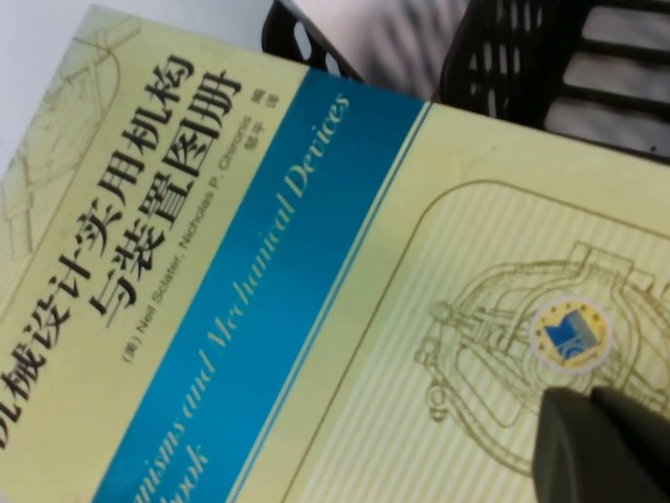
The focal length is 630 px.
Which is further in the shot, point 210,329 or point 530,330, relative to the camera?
point 210,329

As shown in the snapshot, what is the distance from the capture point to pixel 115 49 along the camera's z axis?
0.791 feet

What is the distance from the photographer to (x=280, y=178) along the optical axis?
0.195m

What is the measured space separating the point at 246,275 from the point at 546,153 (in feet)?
0.298

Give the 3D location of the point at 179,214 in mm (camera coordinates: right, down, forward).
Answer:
(-50, -17, 208)

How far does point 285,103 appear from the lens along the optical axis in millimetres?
202

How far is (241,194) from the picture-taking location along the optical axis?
20.0 cm

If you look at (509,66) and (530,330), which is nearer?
(530,330)

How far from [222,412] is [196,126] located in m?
0.096

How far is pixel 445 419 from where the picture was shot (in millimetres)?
155

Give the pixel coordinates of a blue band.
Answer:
[263,284]

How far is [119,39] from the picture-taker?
9.52 inches

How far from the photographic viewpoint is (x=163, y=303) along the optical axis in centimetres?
20.1

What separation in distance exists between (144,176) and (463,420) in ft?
0.440

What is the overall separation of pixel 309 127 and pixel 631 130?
16.6 cm

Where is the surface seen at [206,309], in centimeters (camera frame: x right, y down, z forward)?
(-3.9, 1.4, 19.4)

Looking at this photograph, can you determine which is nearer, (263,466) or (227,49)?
(263,466)

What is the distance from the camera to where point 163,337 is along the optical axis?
198mm
